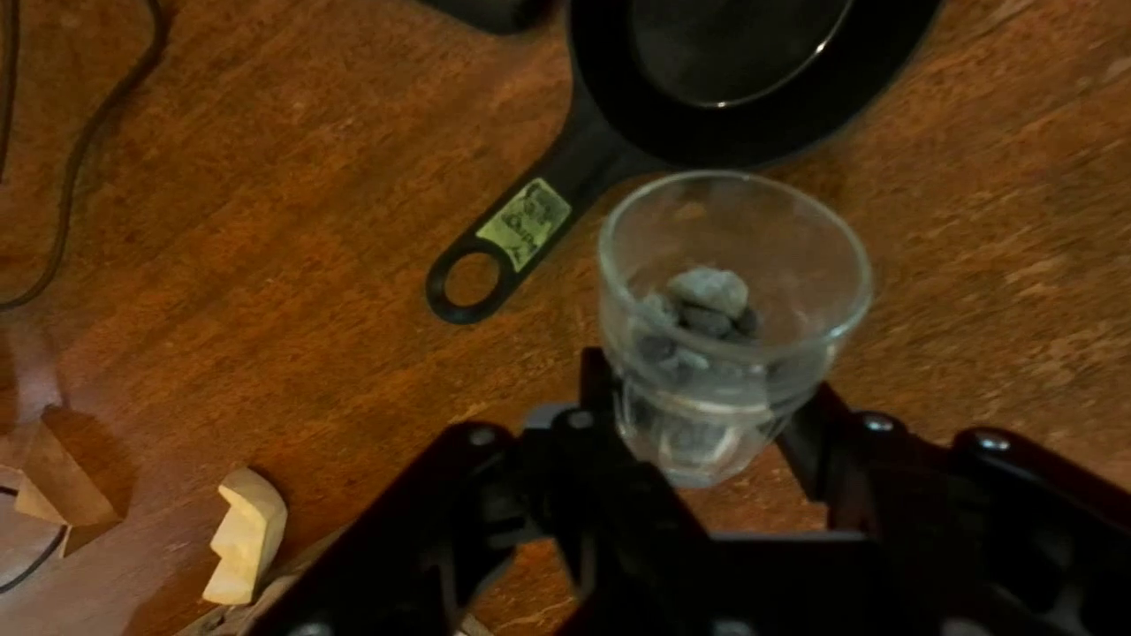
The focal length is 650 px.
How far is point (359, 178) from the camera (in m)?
0.23
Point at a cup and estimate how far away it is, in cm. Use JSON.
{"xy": [717, 228], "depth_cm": 14.9}
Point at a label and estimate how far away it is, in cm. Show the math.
Pixel: (524, 223)
Edges: (505, 203), (546, 241)
Apparent span = √((546 - 505)² + (241 - 203)²) = 56 px
Actual span ≈ 1.6 cm
Depth = focal length · actual span / apparent span = 650 · 1.6 / 56 = 18.6 cm
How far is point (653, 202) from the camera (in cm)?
14.4
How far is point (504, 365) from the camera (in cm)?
25.0
